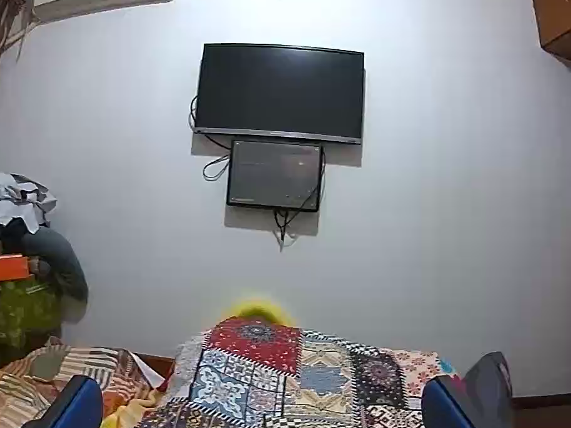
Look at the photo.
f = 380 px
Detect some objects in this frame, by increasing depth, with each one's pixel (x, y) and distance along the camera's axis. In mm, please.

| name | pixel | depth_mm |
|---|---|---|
| black flat-screen television | [288, 92] | 1541 |
| small black monitor | [267, 175] | 1598 |

